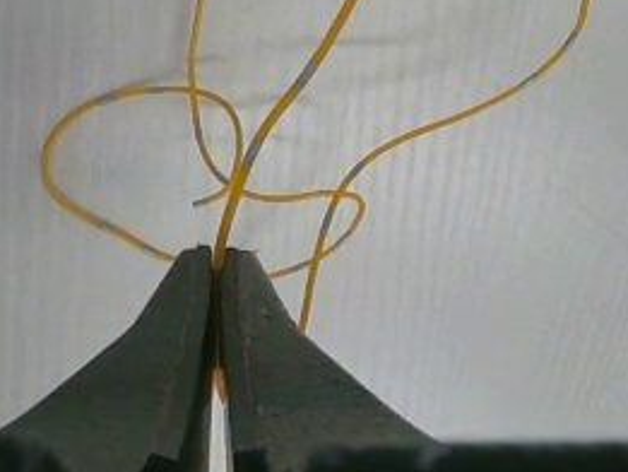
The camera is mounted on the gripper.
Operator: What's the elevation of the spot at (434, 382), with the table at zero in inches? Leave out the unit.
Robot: 0.0
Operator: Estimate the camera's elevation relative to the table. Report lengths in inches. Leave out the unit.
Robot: 8.4
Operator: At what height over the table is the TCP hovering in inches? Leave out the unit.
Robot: 3.3
